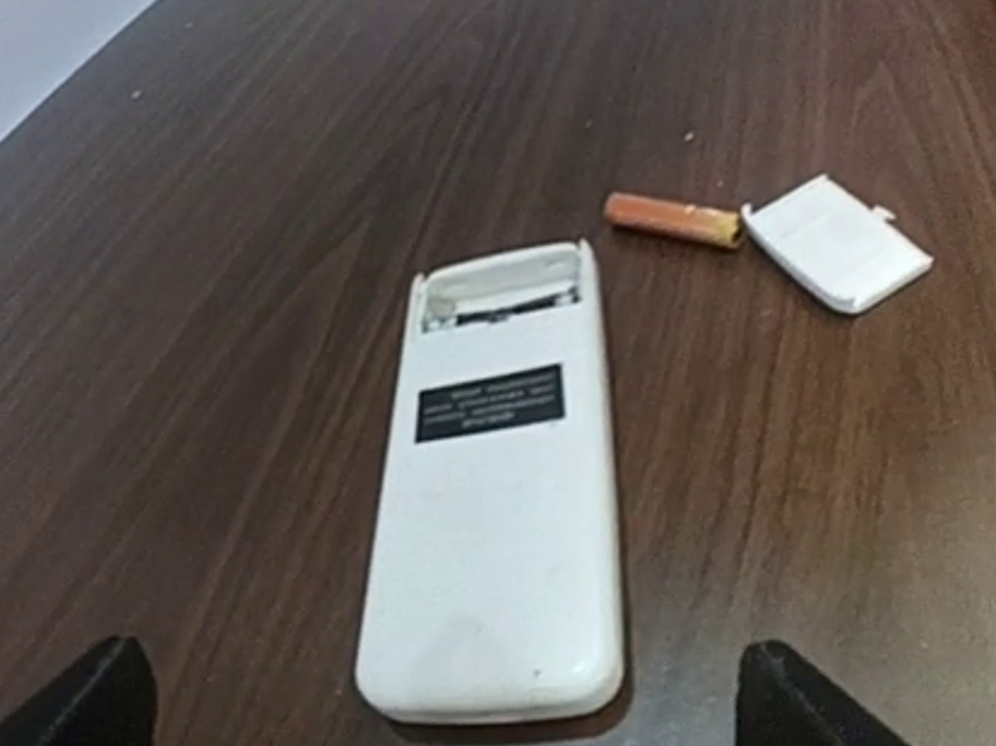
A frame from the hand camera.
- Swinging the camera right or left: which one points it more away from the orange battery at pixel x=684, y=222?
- Left
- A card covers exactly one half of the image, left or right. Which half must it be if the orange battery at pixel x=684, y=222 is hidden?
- Right
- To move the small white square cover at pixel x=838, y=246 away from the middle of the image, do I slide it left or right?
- Right
